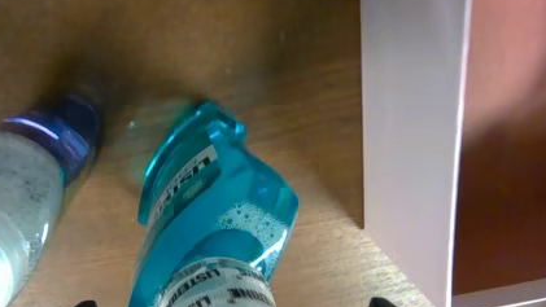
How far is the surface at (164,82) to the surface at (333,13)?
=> 10.4 cm
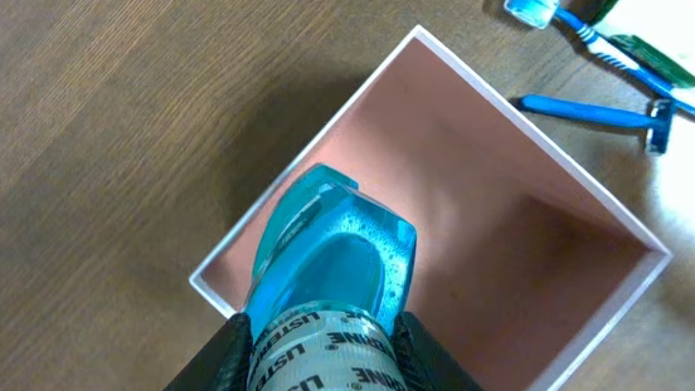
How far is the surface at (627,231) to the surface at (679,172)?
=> 13.3 cm
